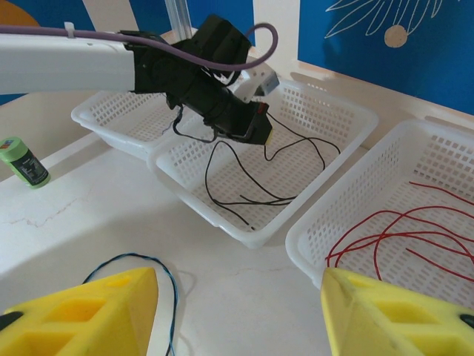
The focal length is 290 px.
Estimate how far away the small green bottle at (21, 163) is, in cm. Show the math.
Real size ≈ 4.8 cm
Edges: (13, 170), (32, 154)
Apparent size = √((32 - 13)² + (170 - 154)²) = 25 px
Depth = focal length · real size / apparent size = 290 · 4.8 / 25 = 55.7 cm
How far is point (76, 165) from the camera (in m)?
0.665
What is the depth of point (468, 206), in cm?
46.9
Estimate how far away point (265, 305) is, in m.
0.408
